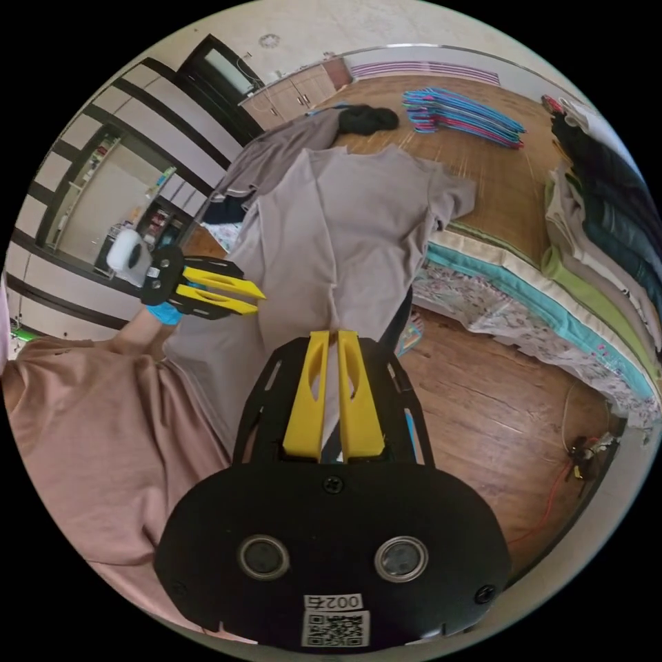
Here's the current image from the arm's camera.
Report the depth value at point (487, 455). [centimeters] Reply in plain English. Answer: In this image, the depth of point (487, 455) is roughly 67.1 cm.
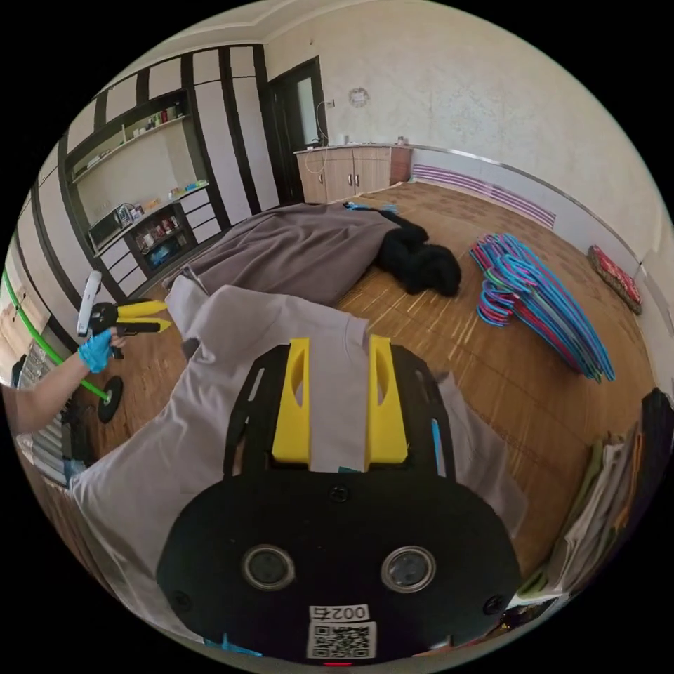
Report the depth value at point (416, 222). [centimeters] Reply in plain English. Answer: In this image, the depth of point (416, 222) is roughly 80.5 cm.
